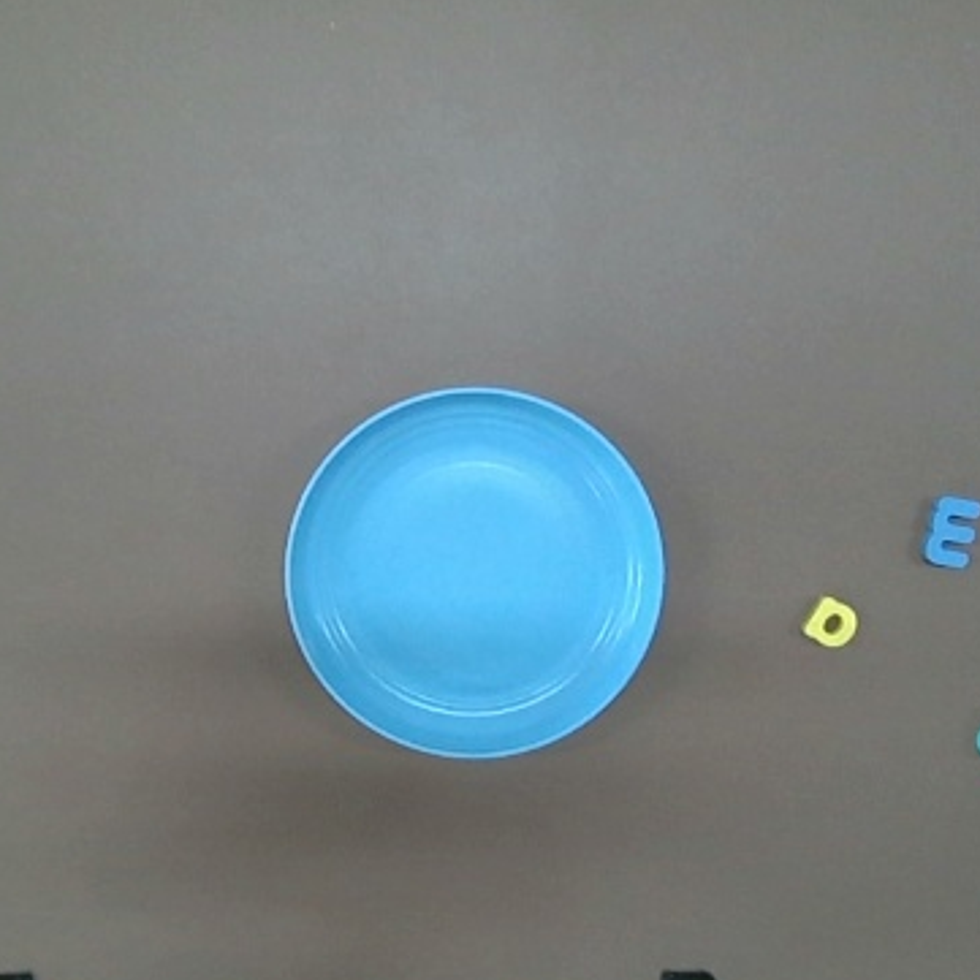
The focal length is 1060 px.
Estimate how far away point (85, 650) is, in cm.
58.9
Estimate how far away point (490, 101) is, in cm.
52.8
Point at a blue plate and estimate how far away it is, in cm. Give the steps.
Pixel: (473, 566)
Endpoints: (286, 572), (663, 572)
Apparent size = 663 - 286 = 377 px
Real size ~ 19.6 cm
Distance from the camera = focal length * real size / apparent size = 1060 * 19.6 / 377 = 55.1 cm
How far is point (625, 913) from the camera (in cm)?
61.2
